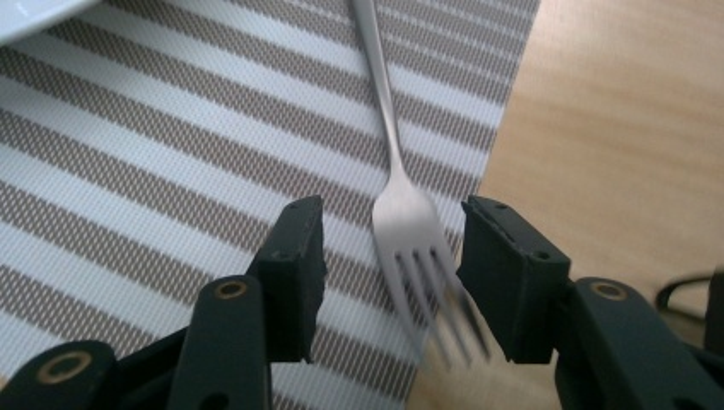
(1) Which lies at a shorter distance from the camera: the silver fork at <402, 200> or the surface at <241, 23>?
Solution: The silver fork at <402, 200> is in front.
(2) Identify whichever of the surface at <511, 282> and the surface at <113, 204> lies farther from the camera.
Solution: The surface at <113, 204>, I'd say.
(3) Which sits closer to the camera, the striped placemat at <127, 171> or the surface at <239, 40>, in this frame?
Solution: the striped placemat at <127, 171>
(4) Kindly provide the distance between the striped placemat at <127, 171> and the surface at <511, 282>. A rough figure will do.
Solution: I'd say 13 cm.
(5) Pick the nearer of the surface at <239, 82> and the surface at <361, 359>.
Solution: Closer: the surface at <361, 359>
(6) Less than 21 cm between the lens and the surface at <588, 163>?
Solution: Yes.
